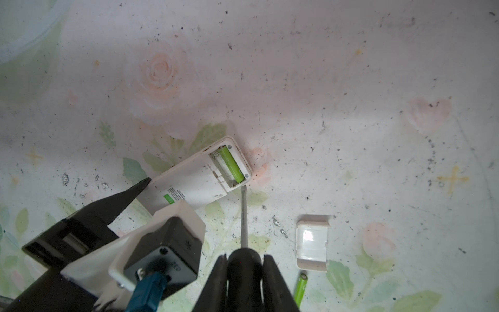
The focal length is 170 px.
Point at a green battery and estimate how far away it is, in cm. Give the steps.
Location: (224, 152)
Edges: (221, 148), (241, 181)
Span in the image = sqrt((241 - 221)^2 + (181 - 148)^2) = 39 px
Actual span ≈ 4.1 cm
Distance = focal length * actual span / span in the image = 170 * 4.1 / 39 = 17.9 cm
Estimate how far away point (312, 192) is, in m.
0.200
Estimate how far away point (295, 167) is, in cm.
19.8
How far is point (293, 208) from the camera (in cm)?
20.7
